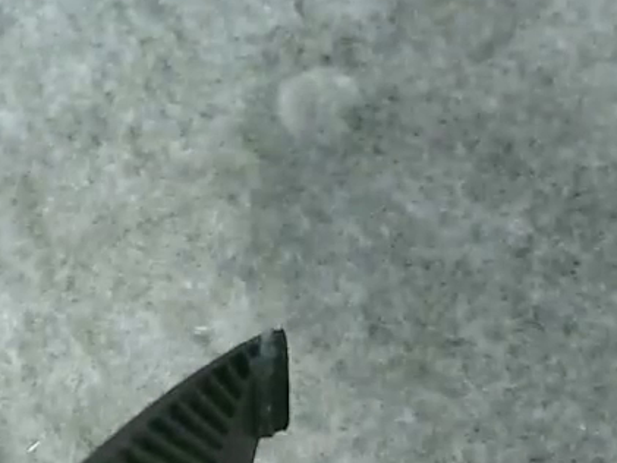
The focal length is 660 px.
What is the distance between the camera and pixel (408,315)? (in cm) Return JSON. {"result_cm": 13.7}
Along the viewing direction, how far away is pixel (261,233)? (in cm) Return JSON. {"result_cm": 14.3}
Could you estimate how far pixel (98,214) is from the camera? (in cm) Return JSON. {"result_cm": 15.1}
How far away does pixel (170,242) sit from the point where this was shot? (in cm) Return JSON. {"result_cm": 14.7}
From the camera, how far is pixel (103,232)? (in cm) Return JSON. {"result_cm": 15.1}
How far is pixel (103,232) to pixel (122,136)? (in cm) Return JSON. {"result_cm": 2.2}
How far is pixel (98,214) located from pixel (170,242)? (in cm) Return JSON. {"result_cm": 1.8}
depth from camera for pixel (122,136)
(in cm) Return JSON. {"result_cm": 14.9}
